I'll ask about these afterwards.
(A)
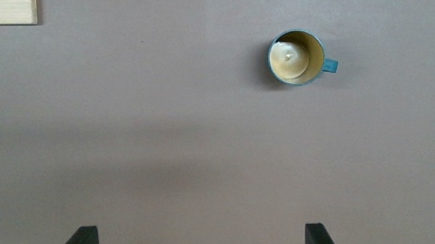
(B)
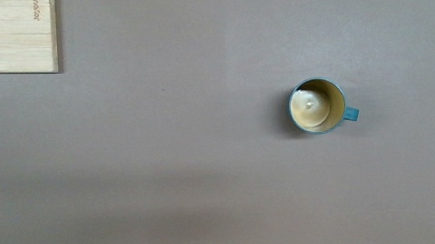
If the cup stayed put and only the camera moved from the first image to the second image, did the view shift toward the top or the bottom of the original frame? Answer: the top
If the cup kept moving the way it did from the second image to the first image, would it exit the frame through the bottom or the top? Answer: the top
